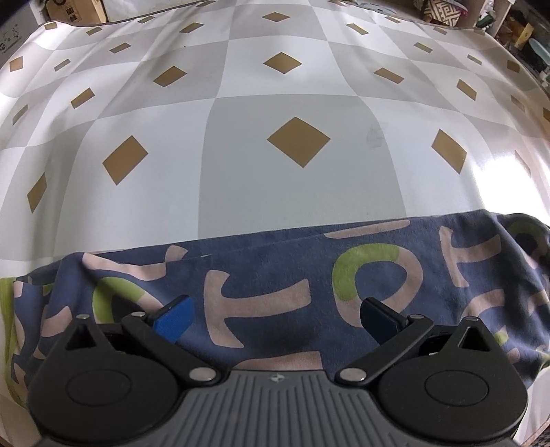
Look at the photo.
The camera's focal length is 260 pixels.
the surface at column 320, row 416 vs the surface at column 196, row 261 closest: the surface at column 320, row 416
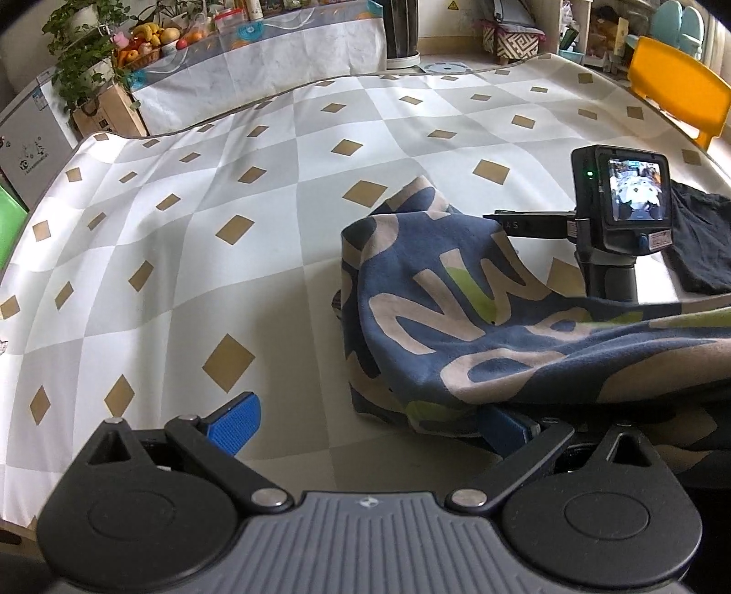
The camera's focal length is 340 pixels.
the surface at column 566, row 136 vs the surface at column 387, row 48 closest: the surface at column 566, row 136
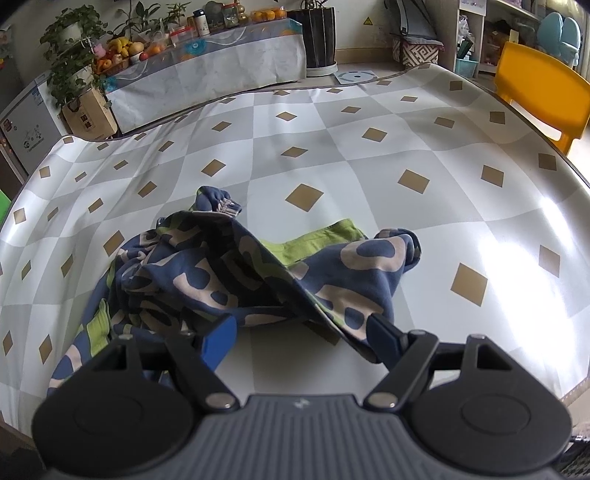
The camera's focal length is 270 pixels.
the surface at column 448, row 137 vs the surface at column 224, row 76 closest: the surface at column 448, row 137
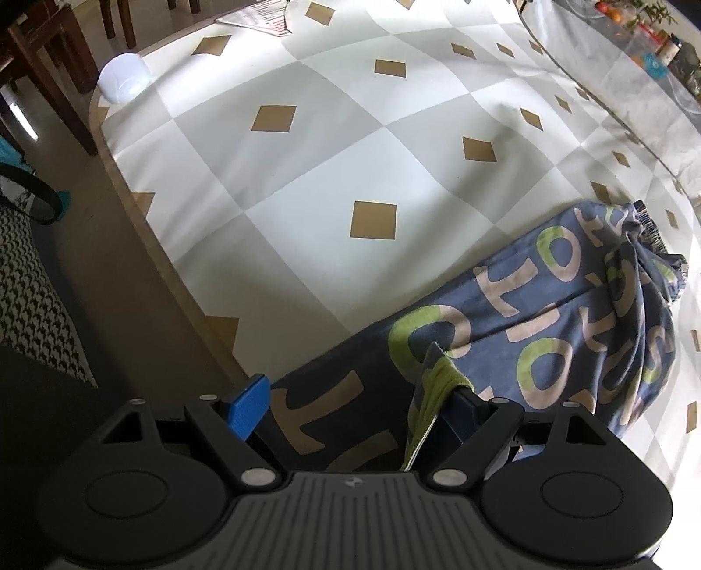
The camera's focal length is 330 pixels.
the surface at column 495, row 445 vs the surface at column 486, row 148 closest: the surface at column 495, row 445
